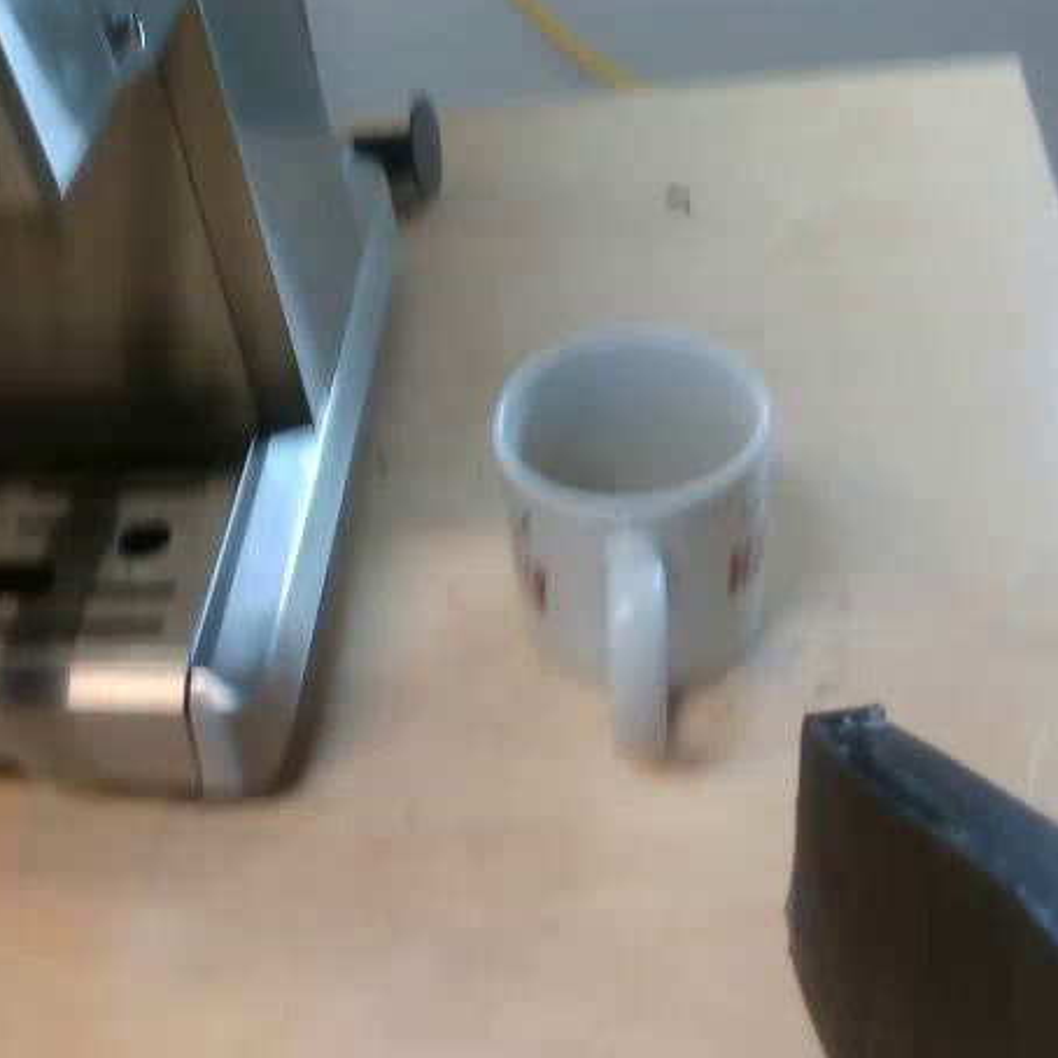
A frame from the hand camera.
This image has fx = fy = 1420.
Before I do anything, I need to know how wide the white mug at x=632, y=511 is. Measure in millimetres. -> 76 millimetres
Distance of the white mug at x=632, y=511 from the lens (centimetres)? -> 40.3 centimetres
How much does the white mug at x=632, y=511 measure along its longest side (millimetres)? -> 132 millimetres
